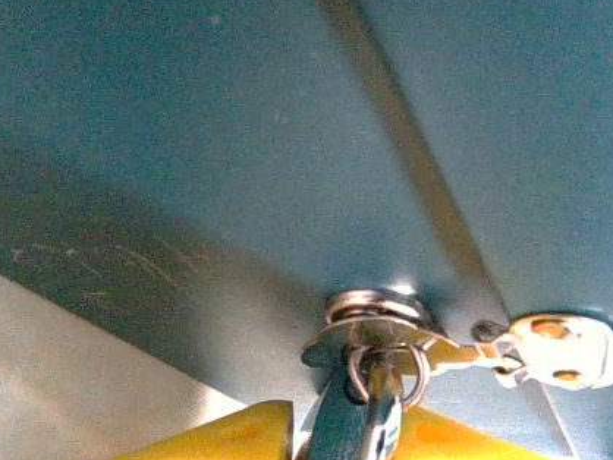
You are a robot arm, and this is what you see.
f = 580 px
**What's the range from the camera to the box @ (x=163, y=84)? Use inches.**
1.6 inches from the camera.

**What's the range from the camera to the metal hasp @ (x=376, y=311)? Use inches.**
2.5 inches from the camera.

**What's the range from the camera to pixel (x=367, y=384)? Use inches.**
2.8 inches from the camera.

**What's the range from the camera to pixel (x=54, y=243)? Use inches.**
2.6 inches from the camera.

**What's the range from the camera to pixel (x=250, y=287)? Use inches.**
2.7 inches from the camera.

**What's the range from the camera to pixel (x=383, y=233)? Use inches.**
2.1 inches from the camera.

